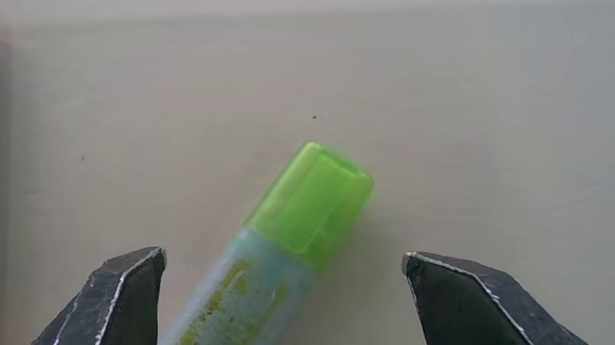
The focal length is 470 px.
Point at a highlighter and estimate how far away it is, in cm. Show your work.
Position in the image: (263, 291)
Endpoints: (206, 279), (281, 329)
Span in pixels = sqrt((281 - 206)^2 + (329 - 279)^2) = 90 px
True span: about 2.3 cm
Distance from the camera = focal length * true span / span in pixels = 470 * 2.3 / 90 = 12.0 cm
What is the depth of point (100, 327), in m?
0.065
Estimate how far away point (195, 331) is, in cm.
11.7
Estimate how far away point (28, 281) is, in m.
0.123
